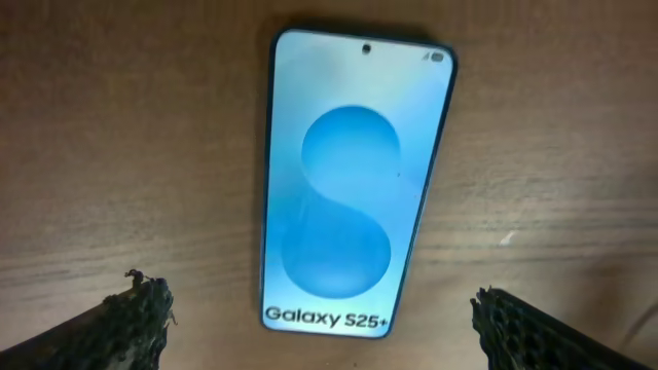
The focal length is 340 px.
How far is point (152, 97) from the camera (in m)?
0.146
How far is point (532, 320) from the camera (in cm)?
7.8
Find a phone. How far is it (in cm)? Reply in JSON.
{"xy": [362, 86], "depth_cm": 13.7}
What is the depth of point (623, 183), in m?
0.168
